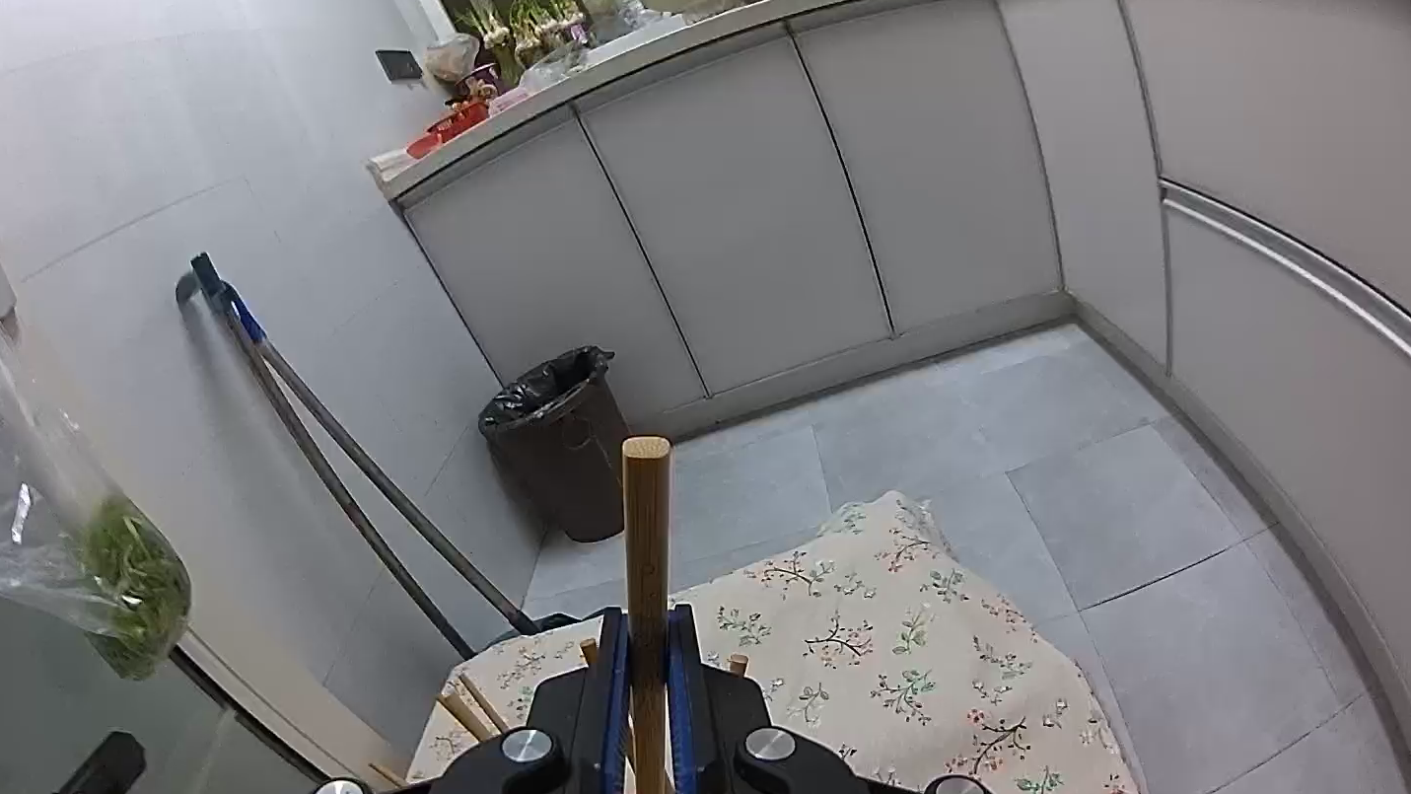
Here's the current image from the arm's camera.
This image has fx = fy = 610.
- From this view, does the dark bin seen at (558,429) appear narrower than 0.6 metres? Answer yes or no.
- Yes
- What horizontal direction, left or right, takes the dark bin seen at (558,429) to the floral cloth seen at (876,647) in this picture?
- Right
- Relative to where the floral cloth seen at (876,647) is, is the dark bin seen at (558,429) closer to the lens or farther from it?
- Farther
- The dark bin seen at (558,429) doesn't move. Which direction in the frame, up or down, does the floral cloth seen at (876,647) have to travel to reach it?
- Up
